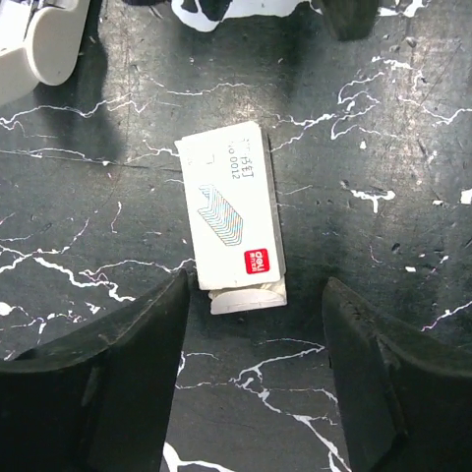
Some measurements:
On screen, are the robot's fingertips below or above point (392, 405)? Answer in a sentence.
In the picture, the robot's fingertips are above point (392, 405).

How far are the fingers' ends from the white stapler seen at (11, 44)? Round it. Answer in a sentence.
The gap from the gripper tips to the white stapler seen at (11, 44) is around 12 cm.

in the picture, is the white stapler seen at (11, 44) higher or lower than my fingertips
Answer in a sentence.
The white stapler seen at (11, 44) is higher in the picture.

